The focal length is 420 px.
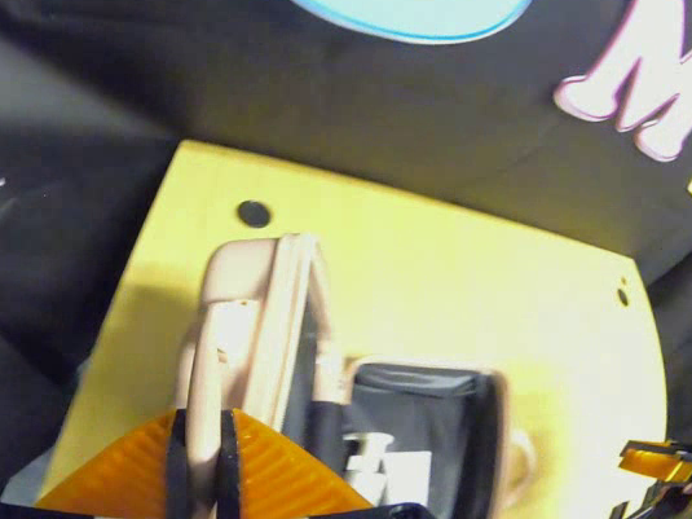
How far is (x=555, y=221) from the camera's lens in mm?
733

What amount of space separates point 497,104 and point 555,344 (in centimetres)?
48.6

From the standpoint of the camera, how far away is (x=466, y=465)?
461 mm

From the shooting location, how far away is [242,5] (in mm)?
317

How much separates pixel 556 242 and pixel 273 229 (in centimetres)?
61.8

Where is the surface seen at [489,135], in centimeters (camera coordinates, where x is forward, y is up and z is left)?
(52.1, 17.8, -20.4)

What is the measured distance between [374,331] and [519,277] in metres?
0.336

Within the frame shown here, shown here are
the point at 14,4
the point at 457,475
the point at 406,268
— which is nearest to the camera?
the point at 14,4

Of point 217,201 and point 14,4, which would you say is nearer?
point 14,4

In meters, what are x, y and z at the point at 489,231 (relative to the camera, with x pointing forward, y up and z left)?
(0.755, 0.053, -0.274)

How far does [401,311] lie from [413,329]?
0.035 m

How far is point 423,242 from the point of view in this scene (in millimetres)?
680

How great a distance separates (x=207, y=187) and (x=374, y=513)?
57.9cm

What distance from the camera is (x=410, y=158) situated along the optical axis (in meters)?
0.592

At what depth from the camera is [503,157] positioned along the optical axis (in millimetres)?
566

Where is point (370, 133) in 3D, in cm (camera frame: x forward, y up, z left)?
(54.2, 18.7, -4.0)

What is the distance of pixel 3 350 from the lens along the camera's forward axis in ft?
1.381

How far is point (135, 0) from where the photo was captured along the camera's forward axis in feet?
0.943

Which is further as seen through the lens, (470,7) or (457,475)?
(457,475)

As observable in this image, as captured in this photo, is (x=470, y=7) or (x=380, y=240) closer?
(x=470, y=7)

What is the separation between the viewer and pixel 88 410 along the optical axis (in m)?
0.363

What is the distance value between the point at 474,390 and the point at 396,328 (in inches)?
6.01

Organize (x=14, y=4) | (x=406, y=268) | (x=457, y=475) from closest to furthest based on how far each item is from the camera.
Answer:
(x=14, y=4) < (x=457, y=475) < (x=406, y=268)
